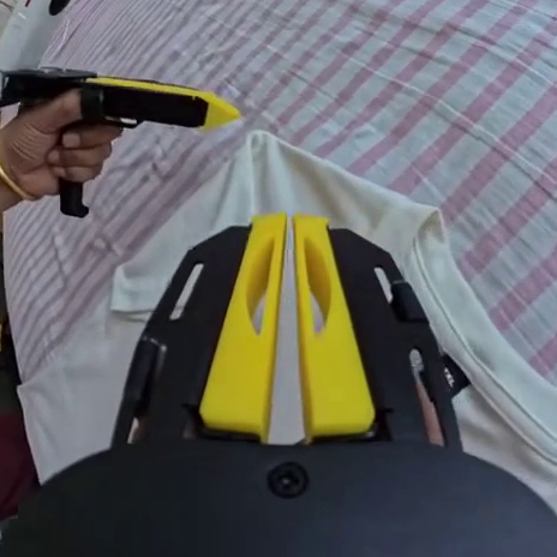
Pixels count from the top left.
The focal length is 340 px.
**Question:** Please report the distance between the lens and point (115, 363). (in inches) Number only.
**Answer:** 17.1

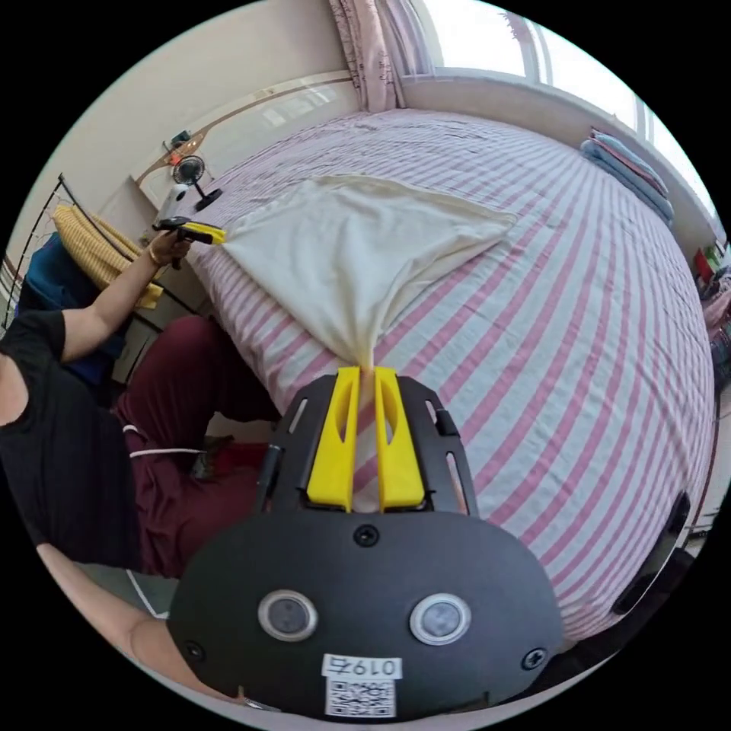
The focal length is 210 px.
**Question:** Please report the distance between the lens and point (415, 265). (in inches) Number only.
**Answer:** 11.3

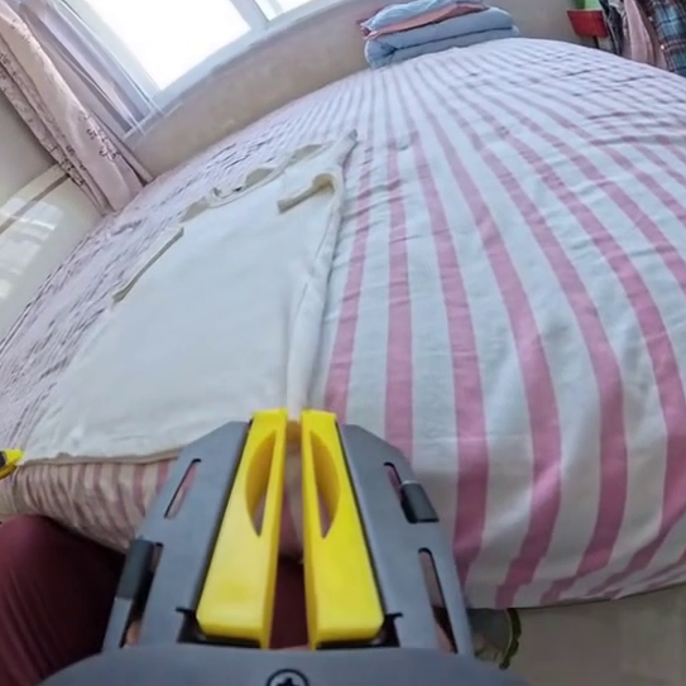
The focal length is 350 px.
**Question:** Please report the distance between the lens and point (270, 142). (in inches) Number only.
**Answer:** 46.7

